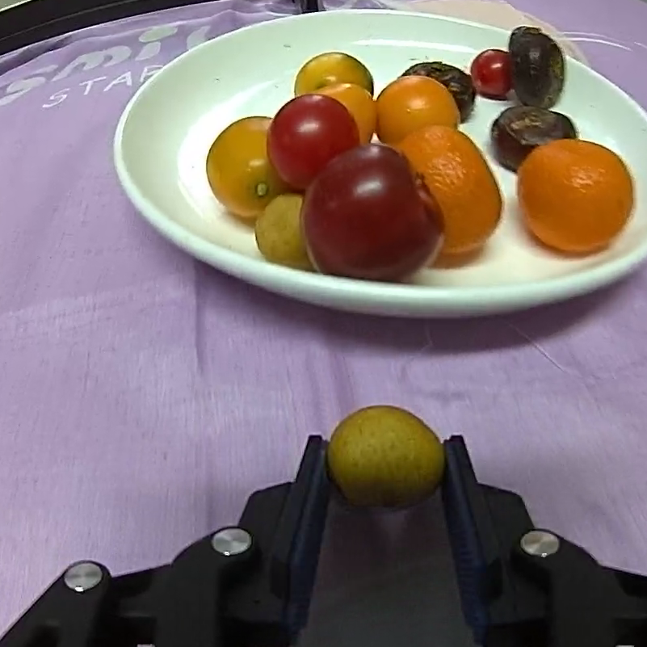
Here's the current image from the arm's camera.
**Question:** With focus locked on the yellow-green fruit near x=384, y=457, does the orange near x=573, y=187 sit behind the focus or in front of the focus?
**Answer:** behind the focus

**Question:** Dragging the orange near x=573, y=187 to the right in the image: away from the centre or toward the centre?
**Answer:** away from the centre

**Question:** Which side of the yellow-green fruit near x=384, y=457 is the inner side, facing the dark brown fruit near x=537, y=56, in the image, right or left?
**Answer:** right

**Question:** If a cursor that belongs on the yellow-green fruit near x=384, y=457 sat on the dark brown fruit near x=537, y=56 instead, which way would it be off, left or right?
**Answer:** right

